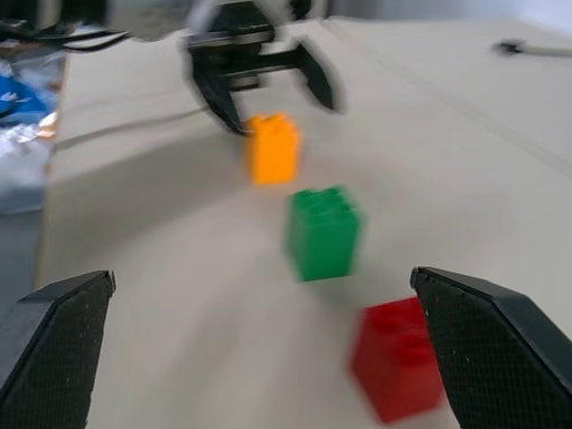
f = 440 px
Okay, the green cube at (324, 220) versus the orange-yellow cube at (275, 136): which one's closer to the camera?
the green cube
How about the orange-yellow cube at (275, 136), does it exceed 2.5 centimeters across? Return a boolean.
true
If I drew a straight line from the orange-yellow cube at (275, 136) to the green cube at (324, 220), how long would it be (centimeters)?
10.3 centimeters
